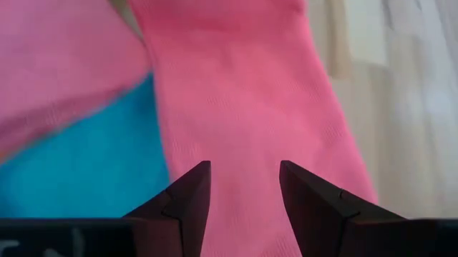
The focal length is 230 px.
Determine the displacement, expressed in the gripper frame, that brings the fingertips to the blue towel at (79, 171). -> The blue towel at (79, 171) is 9.9 centimetres left, 1.6 centimetres down and 2.5 centimetres forward.
